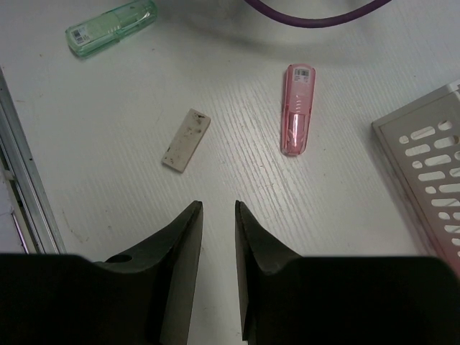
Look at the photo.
**Question:** How far is the green translucent plastic case at 111,27 laterally from where the fingertips are? Round it.
**Answer:** Centering the tool tip on the green translucent plastic case at 111,27 calls for a sideways translation of 10 centimetres to the left.

**Question:** Give the along-axis distance from the fingertip plane to the white perforated file rack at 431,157. Round it.
**Answer:** Projected onto the approach axis, the distance from the fingertips to the white perforated file rack comes to 7 centimetres.

**Question:** Estimate the straight-line distance from the gripper tips to the pink translucent plastic case at 297,109. Round it.
**Answer:** The gap from the gripper tips to the pink translucent plastic case at 297,109 is around 15 centimetres.

**Question:** left shift needed to align gripper with the white perforated file rack? Write 1 for yes and 0 for no.
**Answer:** 0

**Question:** How far from the camera would you say the green translucent plastic case at 111,27 is? Round it.
**Answer:** The camera is separated from the green translucent plastic case at 111,27 by 25 centimetres.

